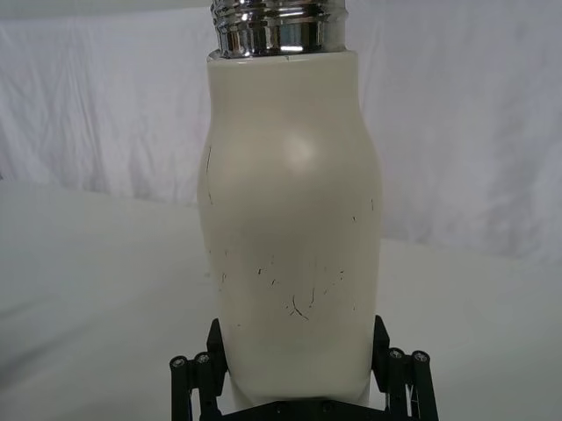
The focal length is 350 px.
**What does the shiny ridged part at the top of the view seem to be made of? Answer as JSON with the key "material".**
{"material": "metal"}

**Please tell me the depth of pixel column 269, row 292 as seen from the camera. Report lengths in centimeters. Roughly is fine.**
12

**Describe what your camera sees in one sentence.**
A cream-colored bottle with a shiny silver neck and some dark scratches stands between black gripper fingers, with a pale surface and wrinkled white fabric behind it.

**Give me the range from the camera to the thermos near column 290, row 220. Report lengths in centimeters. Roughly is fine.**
11

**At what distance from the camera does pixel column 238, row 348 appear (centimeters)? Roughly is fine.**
14

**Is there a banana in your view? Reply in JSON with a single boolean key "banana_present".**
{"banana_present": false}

